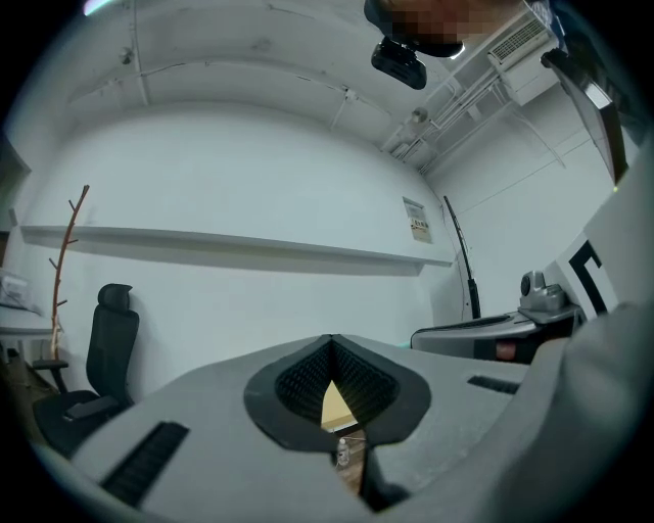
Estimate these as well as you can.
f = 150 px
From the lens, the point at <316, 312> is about 105 centimetres away.
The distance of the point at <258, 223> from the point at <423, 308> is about 180 centimetres.
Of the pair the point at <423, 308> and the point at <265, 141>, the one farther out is the point at <423, 308>.
